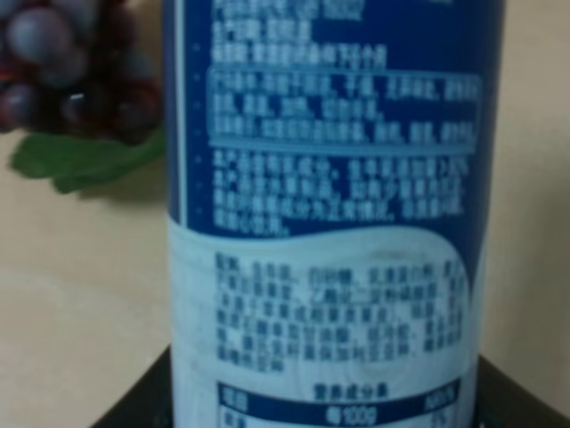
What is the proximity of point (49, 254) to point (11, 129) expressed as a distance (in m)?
0.06

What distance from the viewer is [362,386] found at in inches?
2.86

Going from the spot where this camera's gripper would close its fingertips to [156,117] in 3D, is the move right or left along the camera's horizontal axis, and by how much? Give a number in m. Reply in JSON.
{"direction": "left", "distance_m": 0.058}

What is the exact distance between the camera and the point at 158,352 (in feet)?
0.86

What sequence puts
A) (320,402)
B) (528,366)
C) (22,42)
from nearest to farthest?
1. (320,402)
2. (22,42)
3. (528,366)

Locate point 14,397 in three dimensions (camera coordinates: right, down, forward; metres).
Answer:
(-0.131, 0.088, 0.263)

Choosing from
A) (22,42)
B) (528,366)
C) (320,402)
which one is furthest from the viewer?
(528,366)

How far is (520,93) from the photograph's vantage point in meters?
0.26

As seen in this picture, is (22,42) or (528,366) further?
(528,366)

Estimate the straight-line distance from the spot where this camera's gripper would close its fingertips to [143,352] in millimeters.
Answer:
162

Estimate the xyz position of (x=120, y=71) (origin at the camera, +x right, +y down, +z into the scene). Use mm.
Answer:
(-70, -60, 230)

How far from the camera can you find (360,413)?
7.3 cm

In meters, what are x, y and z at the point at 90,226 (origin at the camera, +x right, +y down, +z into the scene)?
(-0.096, 0.006, 0.265)

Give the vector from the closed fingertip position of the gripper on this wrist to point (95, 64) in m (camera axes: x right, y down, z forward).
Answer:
(-0.080, -0.091, 0.102)

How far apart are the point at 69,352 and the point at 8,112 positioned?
0.379 ft

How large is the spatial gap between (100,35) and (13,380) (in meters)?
0.17

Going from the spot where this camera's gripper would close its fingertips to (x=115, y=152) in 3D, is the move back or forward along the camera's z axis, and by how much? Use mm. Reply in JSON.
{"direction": "forward", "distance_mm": 93}

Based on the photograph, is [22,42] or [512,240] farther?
[512,240]

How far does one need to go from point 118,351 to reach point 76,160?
0.333ft

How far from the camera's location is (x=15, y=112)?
8.67 inches

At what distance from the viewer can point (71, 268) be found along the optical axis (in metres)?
0.27

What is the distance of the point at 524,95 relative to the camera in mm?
262

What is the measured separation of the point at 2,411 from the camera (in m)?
0.26

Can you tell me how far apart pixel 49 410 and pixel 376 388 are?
23.8 cm

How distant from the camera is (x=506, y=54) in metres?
0.26

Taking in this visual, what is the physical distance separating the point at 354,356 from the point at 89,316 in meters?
0.22

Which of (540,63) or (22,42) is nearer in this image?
(22,42)
